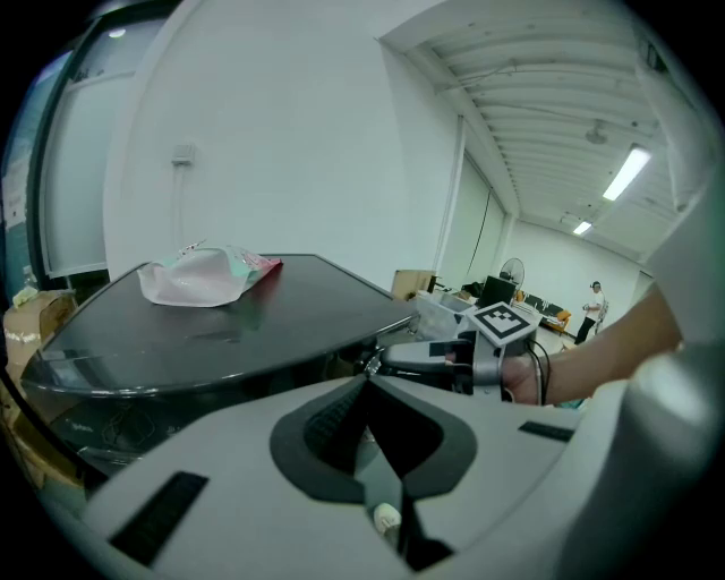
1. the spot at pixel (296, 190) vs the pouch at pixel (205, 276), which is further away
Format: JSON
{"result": "spot at pixel (296, 190)"}
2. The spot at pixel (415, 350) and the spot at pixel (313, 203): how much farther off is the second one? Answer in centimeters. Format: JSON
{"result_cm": 60.4}
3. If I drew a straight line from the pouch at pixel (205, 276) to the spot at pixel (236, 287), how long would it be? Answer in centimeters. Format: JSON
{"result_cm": 4.4}
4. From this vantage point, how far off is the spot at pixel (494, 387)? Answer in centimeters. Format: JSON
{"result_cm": 12.5}
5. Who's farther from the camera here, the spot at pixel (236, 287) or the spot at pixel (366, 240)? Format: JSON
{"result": "spot at pixel (366, 240)"}
